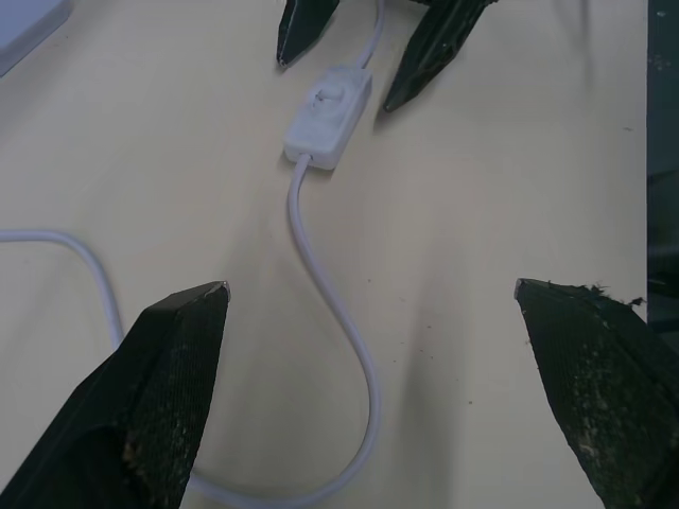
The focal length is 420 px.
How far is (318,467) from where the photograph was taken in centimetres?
14.1

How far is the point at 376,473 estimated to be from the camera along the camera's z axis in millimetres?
141

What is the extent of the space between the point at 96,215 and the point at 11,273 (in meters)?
0.04

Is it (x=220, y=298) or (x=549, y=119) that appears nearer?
(x=220, y=298)

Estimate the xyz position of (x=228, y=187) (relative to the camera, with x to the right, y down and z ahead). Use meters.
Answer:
(-0.051, -0.032, 0.193)

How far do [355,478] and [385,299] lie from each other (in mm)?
66

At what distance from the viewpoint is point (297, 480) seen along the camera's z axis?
13.9cm

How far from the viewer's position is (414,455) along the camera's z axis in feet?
0.47

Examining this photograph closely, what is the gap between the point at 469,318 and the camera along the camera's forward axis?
0.547 feet

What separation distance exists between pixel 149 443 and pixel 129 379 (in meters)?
0.01

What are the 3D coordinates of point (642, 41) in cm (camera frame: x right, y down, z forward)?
(18.1, -12.9, 24.7)

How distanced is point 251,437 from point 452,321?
86mm

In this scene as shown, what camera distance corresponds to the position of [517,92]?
22.3 centimetres

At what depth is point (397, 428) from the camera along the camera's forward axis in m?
0.15

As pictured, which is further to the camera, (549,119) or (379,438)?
(549,119)

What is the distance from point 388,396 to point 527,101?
0.564 feet

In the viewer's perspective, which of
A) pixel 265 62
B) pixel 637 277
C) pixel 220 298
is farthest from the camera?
pixel 265 62

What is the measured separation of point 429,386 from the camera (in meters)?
0.15

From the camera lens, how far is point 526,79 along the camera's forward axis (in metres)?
0.23

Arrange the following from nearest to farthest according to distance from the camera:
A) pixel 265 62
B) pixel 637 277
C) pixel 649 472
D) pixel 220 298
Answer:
1. pixel 649 472
2. pixel 220 298
3. pixel 637 277
4. pixel 265 62

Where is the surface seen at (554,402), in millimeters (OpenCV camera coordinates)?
(44, 30, 85)

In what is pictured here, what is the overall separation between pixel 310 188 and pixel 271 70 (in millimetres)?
80
